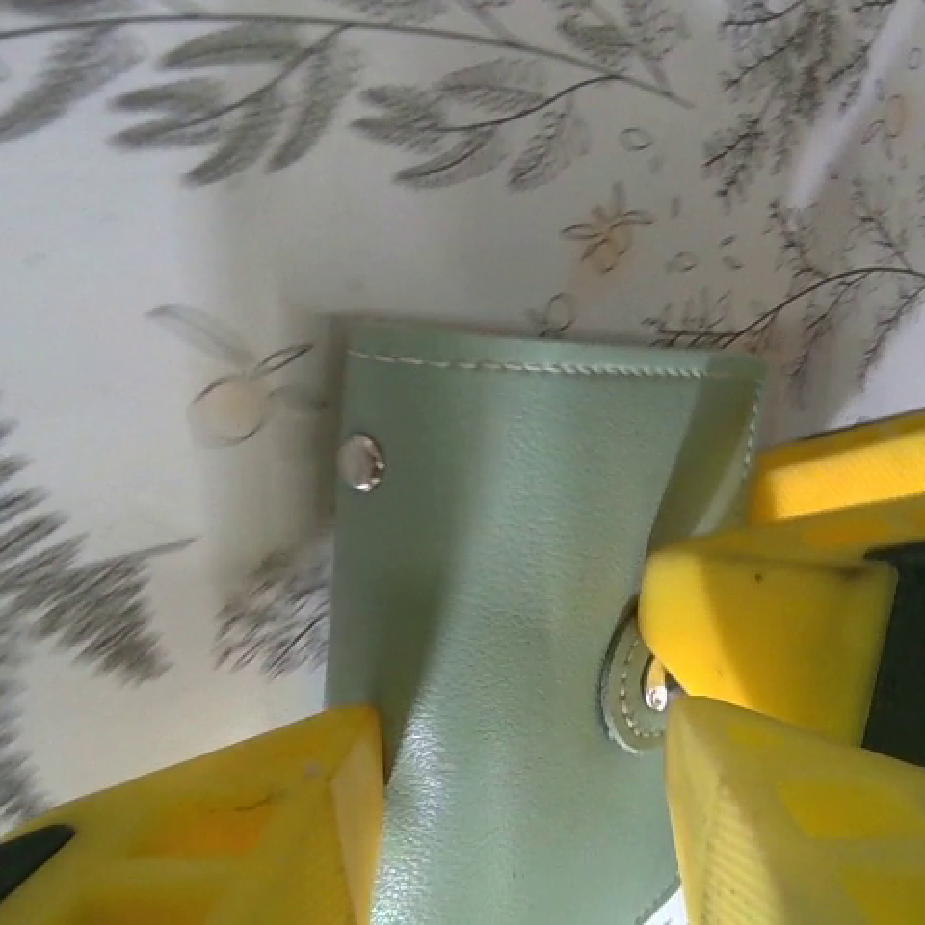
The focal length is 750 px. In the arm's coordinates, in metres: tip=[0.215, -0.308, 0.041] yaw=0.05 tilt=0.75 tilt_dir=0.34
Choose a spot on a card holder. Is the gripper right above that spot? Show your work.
Card holder: at (527, 502)
Going straight down, the gripper lands at: (490, 713)
Error right in the picture ≈ 0.007 m
Error up in the picture ≈ 0.028 m
Picture right, in the arm's axes = (cos(yaw), sin(yaw)) = (cos(0.05), sin(0.05)) = (0.999, 0.050)
Picture up, in the arm's axes = (-sin(yaw), cos(yaw)) = (-0.050, 0.999)
Move = error right · picture right + error up · picture up = 0.007 · (0.999, 0.050) + 0.028 · (-0.050, 0.999) = (0.006, 0.028) m
New position = tip + move = (0.215, -0.308) + (0.006, 0.028) = (0.221, -0.280) m
Length of the move = √(0.006² + 0.028²) = 0.029 m
Lined up (within 0.02 m)? 0.029 ≥ 0.02, so no
